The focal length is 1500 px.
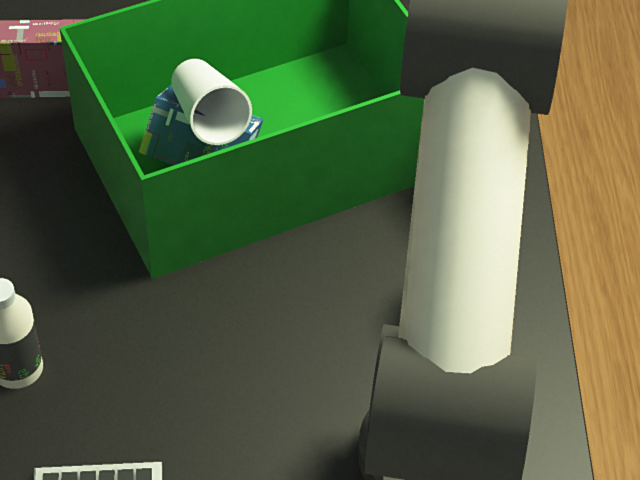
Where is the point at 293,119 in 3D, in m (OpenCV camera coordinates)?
(-0.033, -0.151, 1.880)

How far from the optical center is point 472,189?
1.122m

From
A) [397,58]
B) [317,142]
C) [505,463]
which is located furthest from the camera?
[397,58]

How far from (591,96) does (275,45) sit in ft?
4.708

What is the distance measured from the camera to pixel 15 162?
6.001 feet

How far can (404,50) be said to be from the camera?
3.704 feet

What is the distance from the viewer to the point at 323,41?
76.63 inches

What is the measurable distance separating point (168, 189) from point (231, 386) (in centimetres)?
22.4

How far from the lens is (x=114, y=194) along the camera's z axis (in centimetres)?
176.4

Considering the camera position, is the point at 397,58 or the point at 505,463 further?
the point at 397,58

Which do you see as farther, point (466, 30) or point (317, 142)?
point (317, 142)

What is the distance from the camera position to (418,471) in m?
1.119

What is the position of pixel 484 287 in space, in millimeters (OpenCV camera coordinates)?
(123, 35, 1120)

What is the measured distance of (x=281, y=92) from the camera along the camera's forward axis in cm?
191.0

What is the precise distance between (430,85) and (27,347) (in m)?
0.626

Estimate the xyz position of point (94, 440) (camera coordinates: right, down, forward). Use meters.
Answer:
(-0.238, 0.211, 1.581)

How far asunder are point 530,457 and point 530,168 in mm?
412

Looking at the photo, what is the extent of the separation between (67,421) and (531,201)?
2.009 feet

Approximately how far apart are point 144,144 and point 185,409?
33.5 cm

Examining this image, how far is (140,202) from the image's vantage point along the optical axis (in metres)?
1.635

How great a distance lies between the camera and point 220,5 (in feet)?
5.964

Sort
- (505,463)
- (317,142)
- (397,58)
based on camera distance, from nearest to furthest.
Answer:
(505,463) < (317,142) < (397,58)
